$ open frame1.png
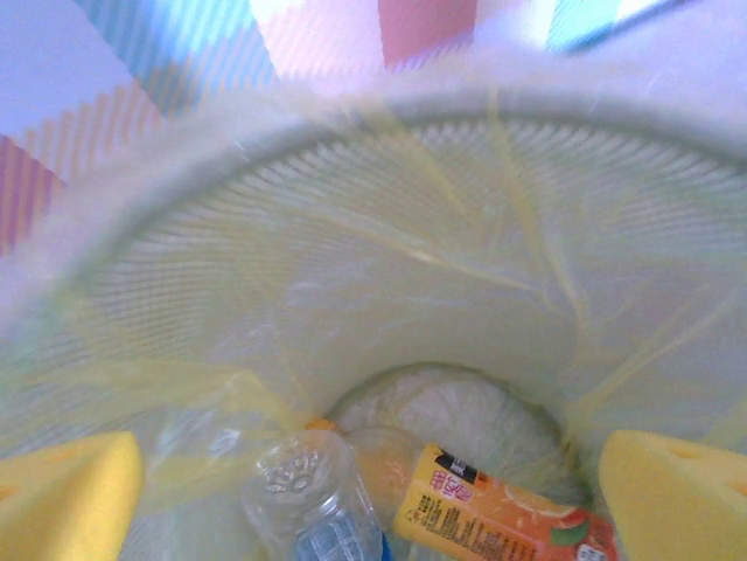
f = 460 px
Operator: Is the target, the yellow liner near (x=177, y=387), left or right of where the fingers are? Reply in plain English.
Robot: With respect to the fingers, the yellow liner near (x=177, y=387) is located on the left.
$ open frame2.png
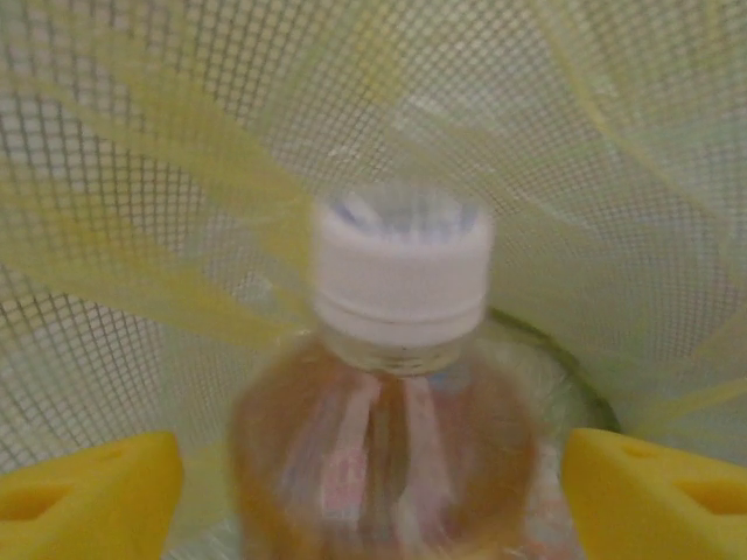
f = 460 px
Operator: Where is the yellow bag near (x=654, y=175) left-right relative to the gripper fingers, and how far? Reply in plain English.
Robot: The horizontal offset in the image from the tool tip to the yellow bag near (x=654, y=175) is 0.081 m right.
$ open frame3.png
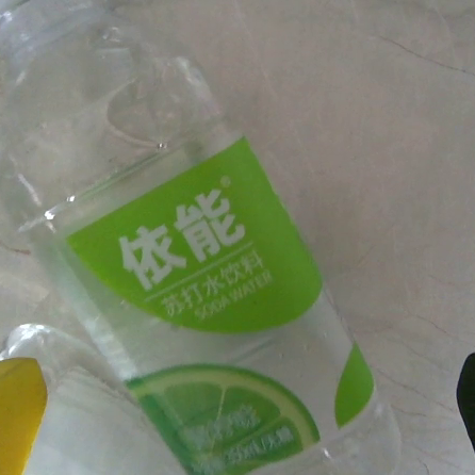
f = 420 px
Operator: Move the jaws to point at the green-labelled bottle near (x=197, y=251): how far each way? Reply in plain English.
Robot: Before approaching the green-labelled bottle near (x=197, y=251), the arm must first move 0.011 m left and 0.028 m up.
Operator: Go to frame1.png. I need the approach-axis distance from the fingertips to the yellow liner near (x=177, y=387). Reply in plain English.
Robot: The approach-axis offset between the TCP and the yellow liner near (x=177, y=387) is 0.059 m.
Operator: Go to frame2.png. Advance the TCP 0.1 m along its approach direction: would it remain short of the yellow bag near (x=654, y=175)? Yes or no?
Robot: No
